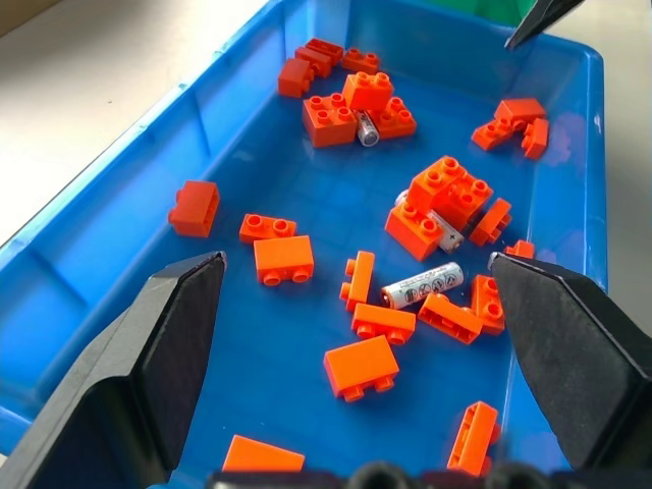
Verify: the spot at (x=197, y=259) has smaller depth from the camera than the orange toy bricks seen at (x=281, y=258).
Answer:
yep
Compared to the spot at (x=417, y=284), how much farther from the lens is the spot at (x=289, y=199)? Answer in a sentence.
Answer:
Along the depth axis, the spot at (x=289, y=199) lies beyond the spot at (x=417, y=284) by 1.7 in.
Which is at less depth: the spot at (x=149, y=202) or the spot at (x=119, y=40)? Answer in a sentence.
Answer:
Between the spot at (x=149, y=202) and the spot at (x=119, y=40), the one more in the foreground is the spot at (x=149, y=202).
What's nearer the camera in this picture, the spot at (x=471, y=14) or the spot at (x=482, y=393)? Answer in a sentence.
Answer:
Between the spot at (x=471, y=14) and the spot at (x=482, y=393), the one that comes first in depth is the spot at (x=482, y=393).
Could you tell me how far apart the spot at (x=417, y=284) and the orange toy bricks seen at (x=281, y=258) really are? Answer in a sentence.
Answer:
As the crow flies, the spot at (x=417, y=284) to the orange toy bricks seen at (x=281, y=258) is 2.8 in.
